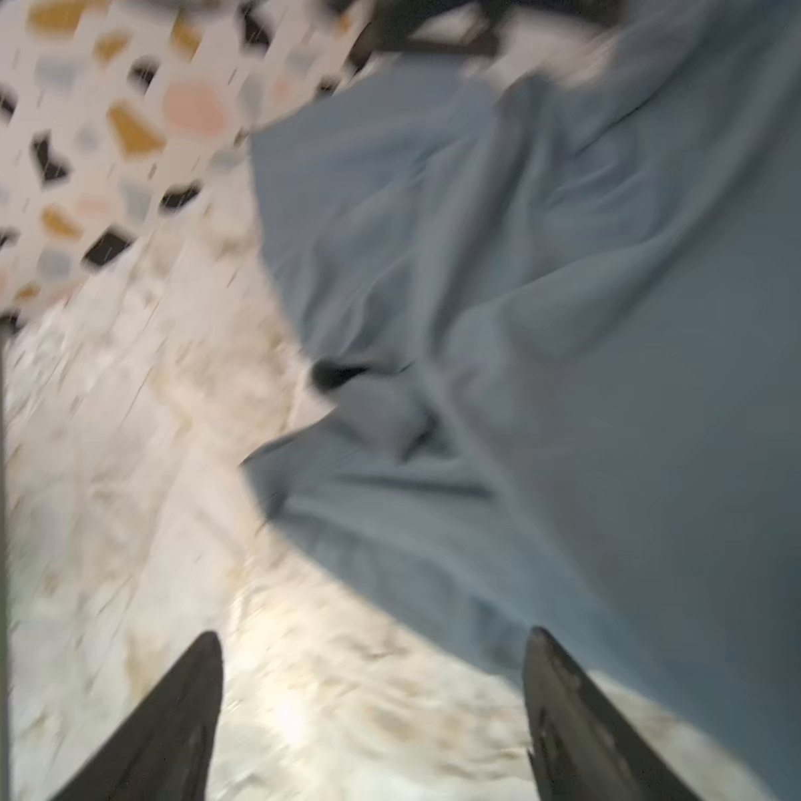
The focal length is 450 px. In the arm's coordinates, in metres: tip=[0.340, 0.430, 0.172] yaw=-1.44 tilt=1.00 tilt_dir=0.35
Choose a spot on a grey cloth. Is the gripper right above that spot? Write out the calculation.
Grey cloth: at (652, 302)
Spot straight below the gripper: (469, 653)
Offset right in the picture ≈ 0.120 m
Offset up in the picture ≈ 0.160 m
Picture right, in the arm's axes = (cos(yaw), sin(yaw)) = (cos(-1.44), sin(-1.44)) = (0.130, -0.991)
Picture up, in the arm's axes = (-sin(yaw), cos(yaw)) = (0.991, 0.130)
Move = offset right × picture right + offset up × picture up = 0.120 × (0.130, -0.991) + 0.160 × (0.991, 0.130) = (0.174, -0.098) m
New position = tip + move = (0.340, 0.430) + (0.174, -0.098) = (0.514, 0.332) m
Length of the move = √(0.174² + (-0.098)²) = 0.200 m
Lined up (within 0.02 m)? 0.200 ≥ 0.02, so no
